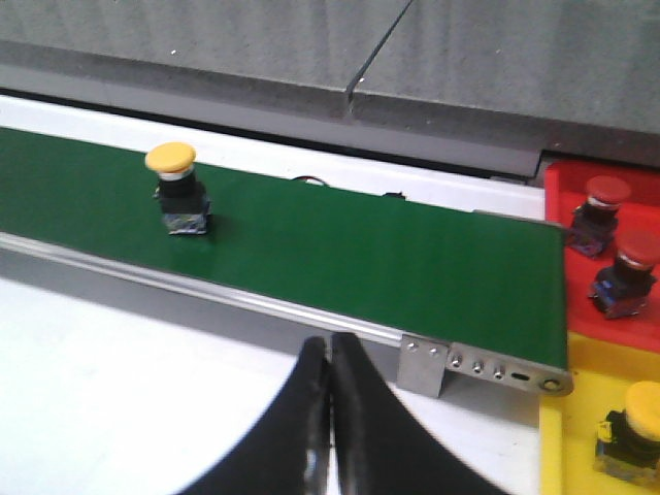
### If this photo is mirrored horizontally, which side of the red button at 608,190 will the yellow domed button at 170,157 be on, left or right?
right

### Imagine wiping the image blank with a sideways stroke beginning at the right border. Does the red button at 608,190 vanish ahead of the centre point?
yes

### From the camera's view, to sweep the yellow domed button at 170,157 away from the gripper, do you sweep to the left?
yes

